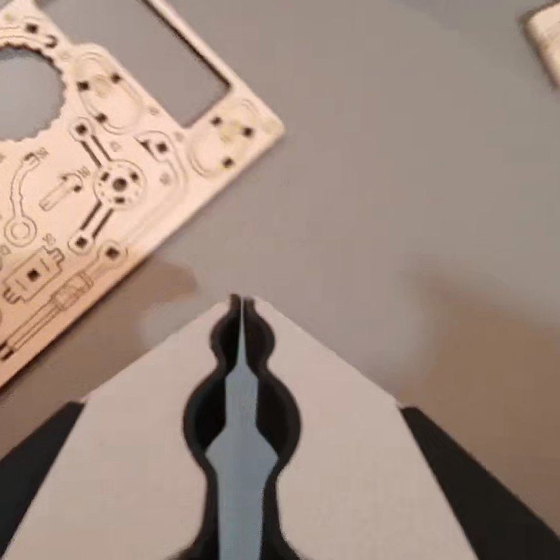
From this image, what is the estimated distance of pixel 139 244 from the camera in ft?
0.56

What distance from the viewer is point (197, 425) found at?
95 mm

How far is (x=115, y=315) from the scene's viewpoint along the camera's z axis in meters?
0.17

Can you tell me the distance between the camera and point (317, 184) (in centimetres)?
18.4

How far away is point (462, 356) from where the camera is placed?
0.578 ft

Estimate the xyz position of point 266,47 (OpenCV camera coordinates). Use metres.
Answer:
(-0.005, -0.075, 0.194)

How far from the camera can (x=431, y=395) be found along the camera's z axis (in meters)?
0.17

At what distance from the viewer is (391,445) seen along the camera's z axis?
0.09m

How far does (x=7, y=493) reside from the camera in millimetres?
72

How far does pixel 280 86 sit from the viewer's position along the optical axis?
0.19 m
